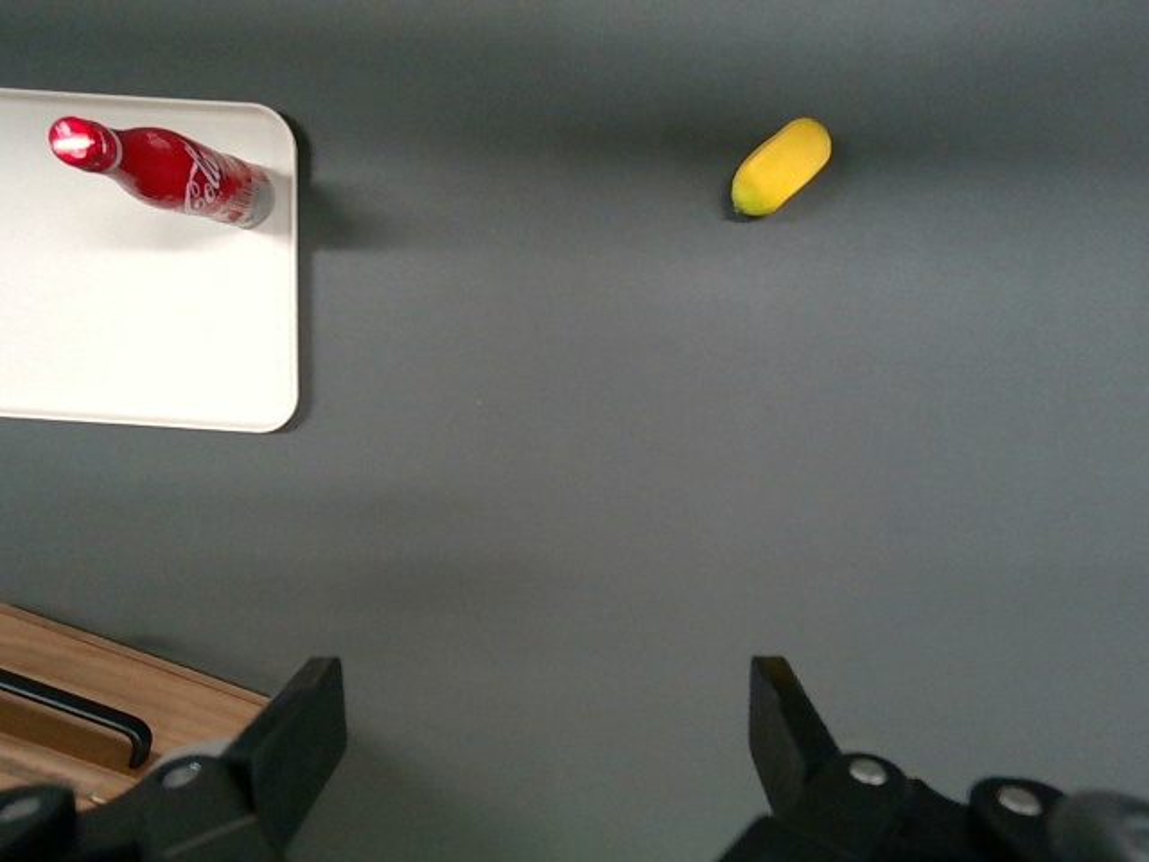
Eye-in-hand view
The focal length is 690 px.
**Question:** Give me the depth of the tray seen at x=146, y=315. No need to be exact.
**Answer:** The tray seen at x=146, y=315 is at a depth of 0.58 meters.

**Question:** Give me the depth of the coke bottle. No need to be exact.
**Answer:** The coke bottle is at a depth of 0.45 meters.

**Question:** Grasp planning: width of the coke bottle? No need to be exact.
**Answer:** The width across the coke bottle works out to 0.05 meters.

